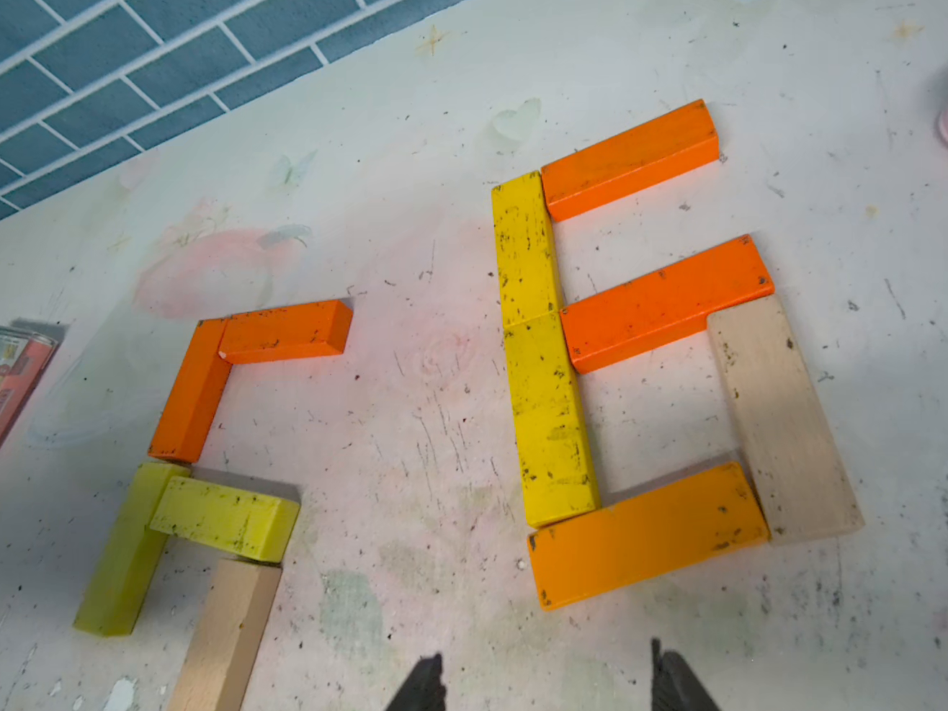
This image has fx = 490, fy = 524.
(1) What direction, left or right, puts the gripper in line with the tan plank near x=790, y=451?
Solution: right
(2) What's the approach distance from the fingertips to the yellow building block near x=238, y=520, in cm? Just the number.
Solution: 13.7
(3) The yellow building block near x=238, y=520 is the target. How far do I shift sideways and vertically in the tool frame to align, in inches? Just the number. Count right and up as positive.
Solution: (-6.2, -3.2)
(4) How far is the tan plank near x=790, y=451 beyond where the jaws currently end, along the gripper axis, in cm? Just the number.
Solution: 8.7
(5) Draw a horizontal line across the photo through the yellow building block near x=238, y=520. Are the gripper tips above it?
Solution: no
